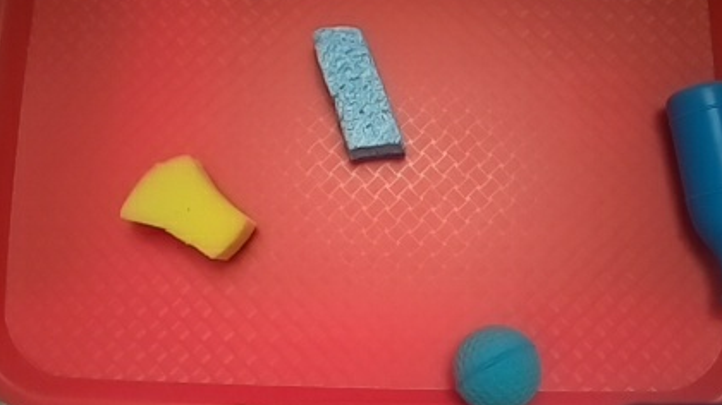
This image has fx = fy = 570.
How far back from the lens is the yellow sponge? Round it. Use a full sentence. Judging by eye, the yellow sponge is 27 cm from the camera.
The pale blue sponge block: how long? Round it. Use a full sentence. The length of the pale blue sponge block is about 7 cm.
I'd like the distance from the camera to the blue ball. Round it. Use a full sentence. The z-distance from the camera to the blue ball is 25 cm.
Before the grasp: does the pale blue sponge block fit within a 5 cm grip aperture? Return a boolean. true
Compute the depth of the pale blue sponge block in camera coordinates. Round it. Use a full sentence. The pale blue sponge block sits 28 cm from the camera.
The blue bottle toy — depth? Round it. Use a full sentence. From the lens, the blue bottle toy is about 26 cm away.
